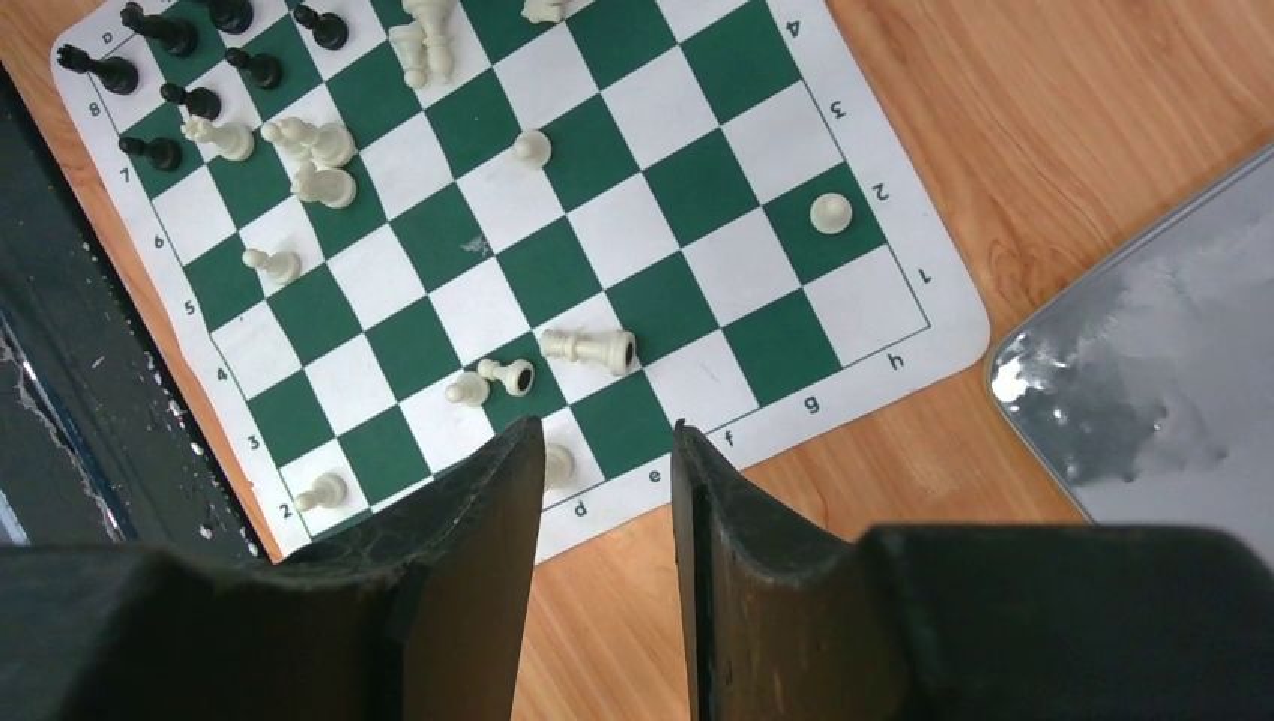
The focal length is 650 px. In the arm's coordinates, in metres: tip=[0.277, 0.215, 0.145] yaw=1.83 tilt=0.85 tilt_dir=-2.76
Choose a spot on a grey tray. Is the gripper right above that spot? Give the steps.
Grey tray: at (1130, 376)
Spot straight below the gripper: (664, 388)
Offset right in the picture ≈ 0.177 m
Offset up in the picture ≈ 0.006 m
Picture right, in the arm's axes = (cos(yaw), sin(yaw)) = (cos(1.83), sin(1.83)) = (-0.256, 0.967)
Picture up, in the arm's axes = (-sin(yaw), cos(yaw)) = (-0.967, -0.256)
Move = offset right * picture right + offset up * picture up = 0.177 * (-0.256, 0.967) + 0.006 * (-0.967, -0.256) = (-0.051, 0.170) m
Goal = tip + move = (0.277, 0.215) + (-0.051, 0.170) = (0.226, 0.385) m
Length of the move = sqrt((-0.051)^2 + 0.170^2) = 0.177 m
Lined up (within 0.02 m)? 0.177 >= 0.02, so no
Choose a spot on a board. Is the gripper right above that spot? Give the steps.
Board: at (700, 104)
Spot straight below the gripper: (664, 388)
Offset right in the picture ≈ 0.017 m
Offset up in the picture ≈ 0.118 m
Picture right, in the arm's axes = (cos(yaw), sin(yaw)) = (cos(1.83), sin(1.83)) = (-0.256, 0.967)
Picture up, in the arm's axes = (-sin(yaw), cos(yaw)) = (-0.967, -0.256)
Move = offset right * picture right + offset up * picture up = 0.017 * (-0.256, 0.967) + 0.118 * (-0.967, -0.256) = (-0.118, -0.014) m
Goal = tip + move = (0.277, 0.215) + (-0.118, -0.014) = (0.159, 0.201) m
Length of the move = sqrt((-0.118)^2 + (-0.014)^2) = 0.119 m
Lined up (within 0.02 m)? 0.119 >= 0.02, so no
